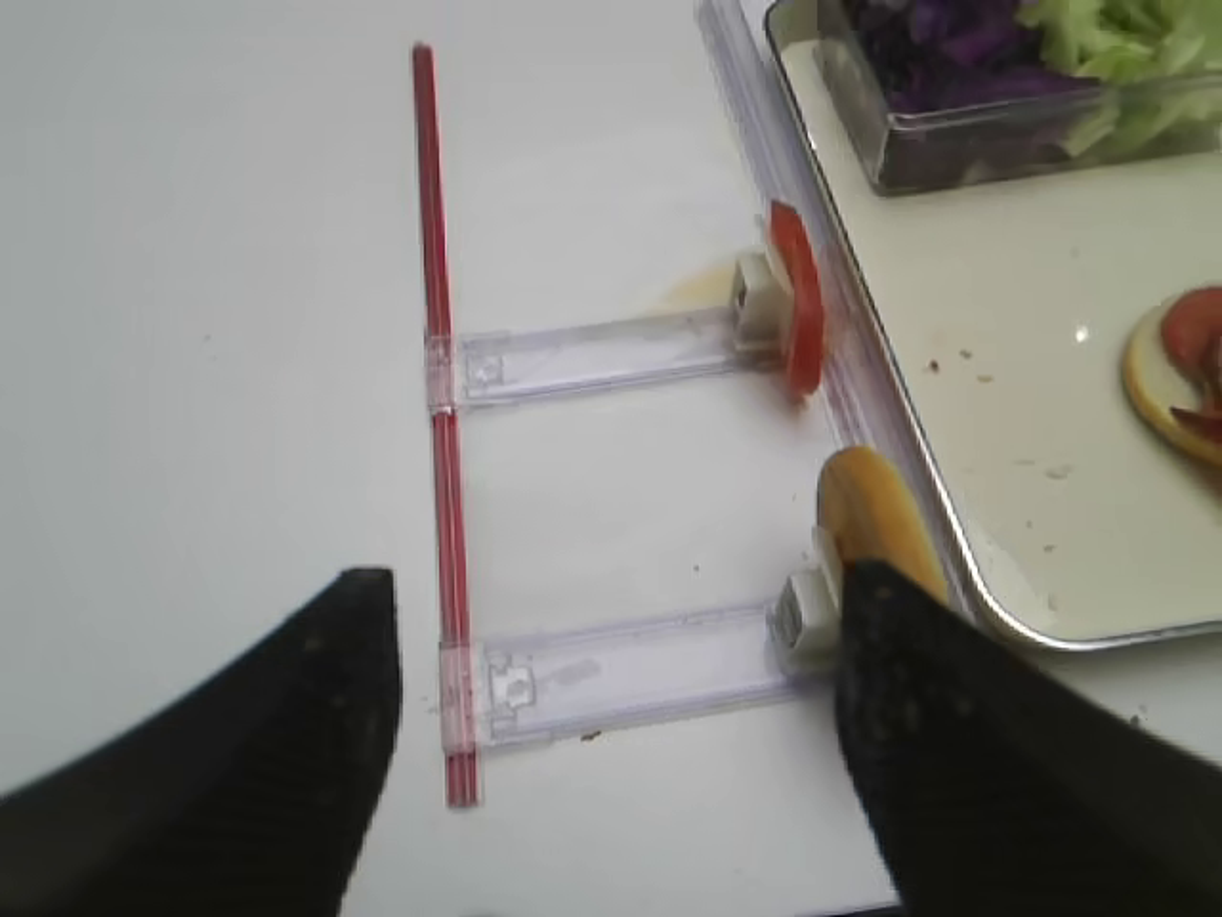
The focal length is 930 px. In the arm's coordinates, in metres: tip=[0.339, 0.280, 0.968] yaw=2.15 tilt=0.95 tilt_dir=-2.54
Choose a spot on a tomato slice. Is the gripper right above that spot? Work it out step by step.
Tomato slice: at (800, 323)
Going straight down, the gripper lands at: (630, 866)
Error right in the image ≈ 0.067 m
Error up in the image ≈ 0.177 m
Image right, in the arm's axes = (cos(yaw), sin(yaw)) = (cos(2.15), sin(2.15)) = (-0.547, 0.837)
Image up, in the arm's axes = (-sin(yaw), cos(yaw)) = (-0.837, -0.547)
Move = error right * image right + error up * image up = 0.067 * (-0.547, 0.837) + 0.177 * (-0.837, -0.547) = (-0.185, -0.041) m
Target = tip + move = (0.339, 0.280) + (-0.185, -0.041) = (0.154, 0.239) m
Distance to move = sqrt((-0.185)^2 + (-0.041)^2) = 0.189 m
Lined up (within 0.02 m)? 0.189 >= 0.02, so no
